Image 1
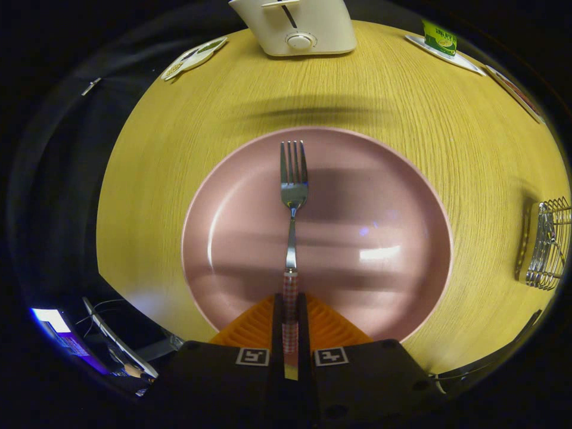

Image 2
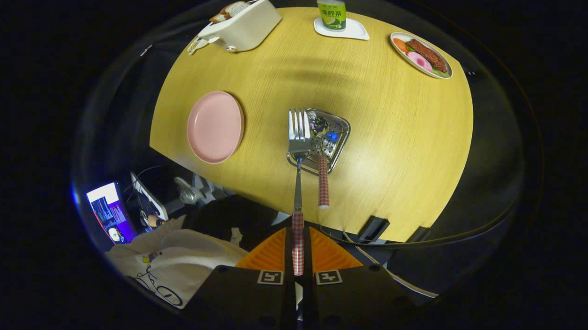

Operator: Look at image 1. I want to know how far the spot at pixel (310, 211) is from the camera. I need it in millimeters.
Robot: 146 millimetres
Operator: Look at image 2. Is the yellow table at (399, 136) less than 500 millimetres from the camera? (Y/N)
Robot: Y
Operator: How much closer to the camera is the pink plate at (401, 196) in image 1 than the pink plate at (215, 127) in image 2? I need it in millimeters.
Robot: 239 millimetres
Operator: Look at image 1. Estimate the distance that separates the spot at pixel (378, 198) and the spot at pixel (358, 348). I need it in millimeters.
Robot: 114 millimetres
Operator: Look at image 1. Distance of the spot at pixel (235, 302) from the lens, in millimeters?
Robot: 152 millimetres
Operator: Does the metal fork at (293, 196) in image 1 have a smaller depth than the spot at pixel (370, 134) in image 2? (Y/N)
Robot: Y
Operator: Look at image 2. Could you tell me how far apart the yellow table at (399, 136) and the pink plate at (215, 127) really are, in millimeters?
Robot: 447 millimetres
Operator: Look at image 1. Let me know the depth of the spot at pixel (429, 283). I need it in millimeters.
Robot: 107 millimetres
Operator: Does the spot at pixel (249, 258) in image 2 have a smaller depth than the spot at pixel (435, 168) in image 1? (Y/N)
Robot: Y
